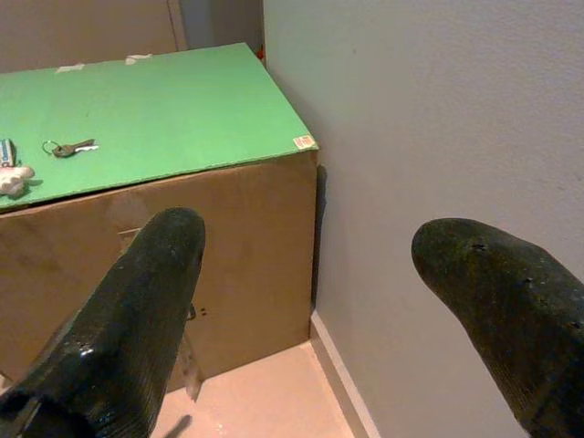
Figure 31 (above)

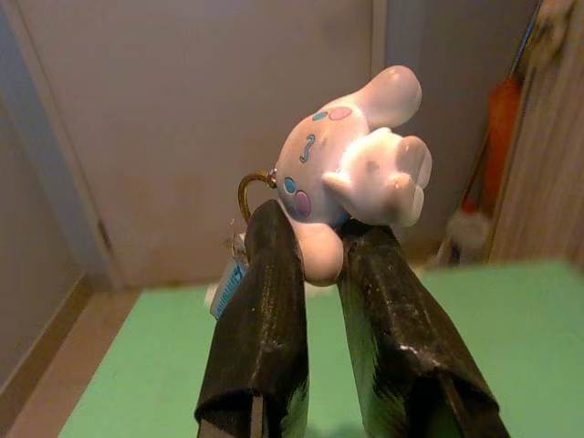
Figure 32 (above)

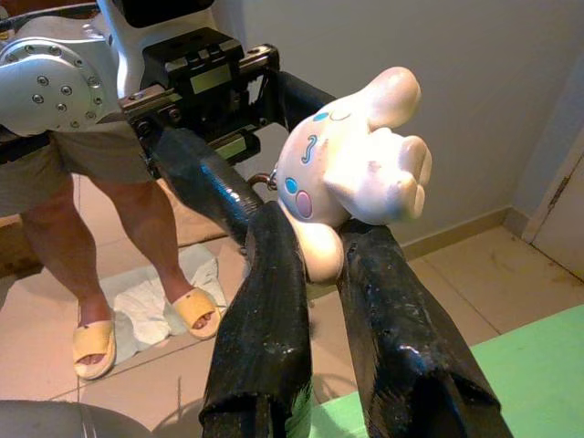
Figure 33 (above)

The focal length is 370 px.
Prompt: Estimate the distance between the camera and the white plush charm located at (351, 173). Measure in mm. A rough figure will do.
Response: 85 mm

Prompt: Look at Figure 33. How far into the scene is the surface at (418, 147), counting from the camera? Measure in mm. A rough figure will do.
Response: 81 mm

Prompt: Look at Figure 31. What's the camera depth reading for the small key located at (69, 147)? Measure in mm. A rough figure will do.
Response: 462 mm

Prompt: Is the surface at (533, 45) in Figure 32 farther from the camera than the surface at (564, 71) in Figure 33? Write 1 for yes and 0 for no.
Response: 0

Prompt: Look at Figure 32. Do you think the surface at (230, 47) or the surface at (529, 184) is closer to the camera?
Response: The surface at (529, 184)

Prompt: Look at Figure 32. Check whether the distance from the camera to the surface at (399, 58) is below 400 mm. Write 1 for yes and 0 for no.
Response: 0

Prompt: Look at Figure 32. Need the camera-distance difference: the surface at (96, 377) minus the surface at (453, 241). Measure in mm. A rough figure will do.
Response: -614 mm

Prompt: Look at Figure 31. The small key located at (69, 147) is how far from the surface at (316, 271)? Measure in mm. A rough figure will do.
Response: 437 mm

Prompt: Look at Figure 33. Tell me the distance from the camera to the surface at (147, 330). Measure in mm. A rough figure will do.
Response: 1057 mm

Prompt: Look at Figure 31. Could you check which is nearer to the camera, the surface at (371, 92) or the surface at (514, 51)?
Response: The surface at (514, 51)

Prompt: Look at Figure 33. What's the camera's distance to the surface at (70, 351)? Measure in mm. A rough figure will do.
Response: 1030 mm

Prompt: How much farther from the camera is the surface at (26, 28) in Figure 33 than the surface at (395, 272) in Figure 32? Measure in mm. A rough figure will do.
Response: 139 mm

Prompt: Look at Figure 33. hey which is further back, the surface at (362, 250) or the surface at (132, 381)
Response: The surface at (132, 381)

